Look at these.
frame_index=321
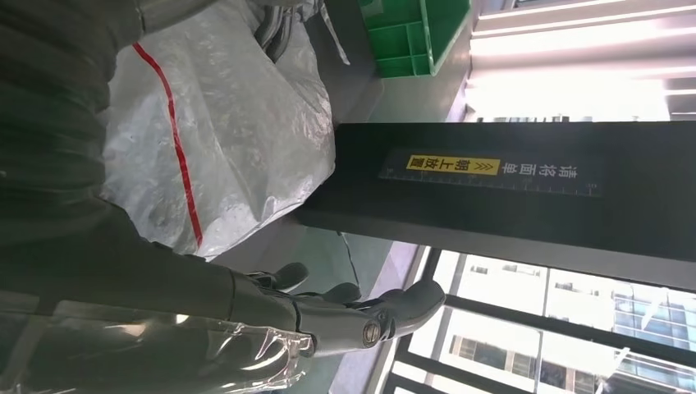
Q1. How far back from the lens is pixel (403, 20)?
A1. Somewhere near 42.0 centimetres.

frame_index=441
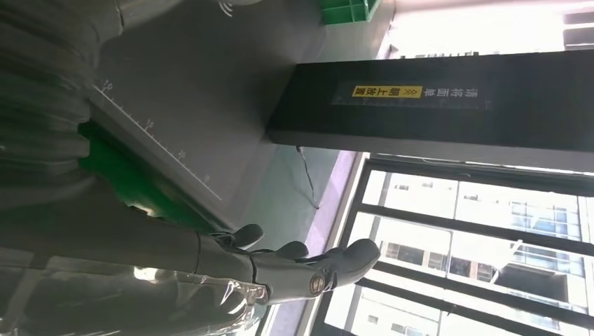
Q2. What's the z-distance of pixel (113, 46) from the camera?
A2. Roughly 20.1 centimetres from the viewpoint.

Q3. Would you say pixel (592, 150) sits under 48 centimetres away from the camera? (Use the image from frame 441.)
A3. yes

